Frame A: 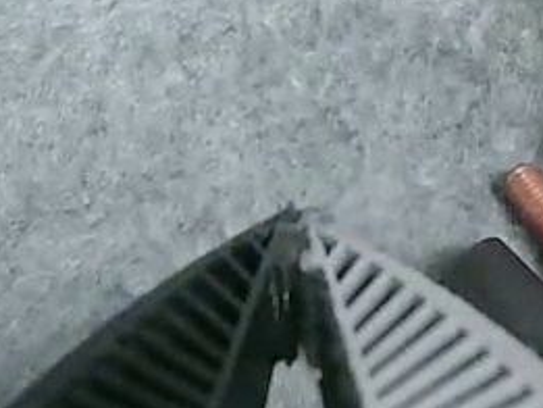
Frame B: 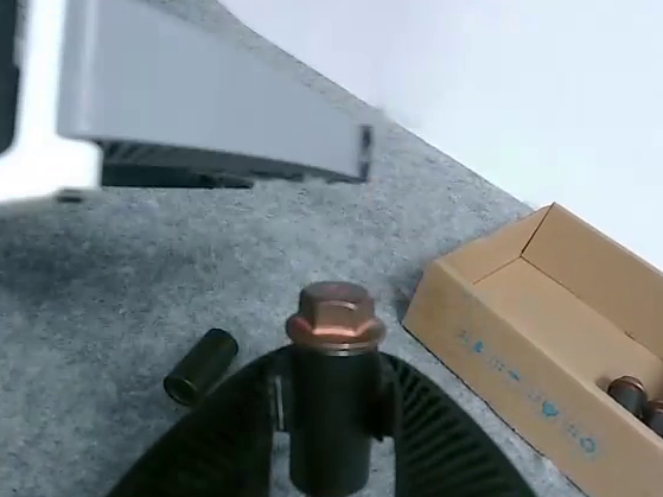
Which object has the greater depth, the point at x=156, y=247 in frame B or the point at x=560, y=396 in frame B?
the point at x=156, y=247 in frame B

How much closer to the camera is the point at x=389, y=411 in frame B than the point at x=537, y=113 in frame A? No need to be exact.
0.10 metres

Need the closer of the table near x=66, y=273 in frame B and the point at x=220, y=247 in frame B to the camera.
the table near x=66, y=273 in frame B

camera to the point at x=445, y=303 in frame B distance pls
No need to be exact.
0.28 metres

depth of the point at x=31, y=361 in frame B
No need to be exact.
0.23 metres

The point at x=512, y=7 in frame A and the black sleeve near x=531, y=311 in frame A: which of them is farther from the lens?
the point at x=512, y=7 in frame A

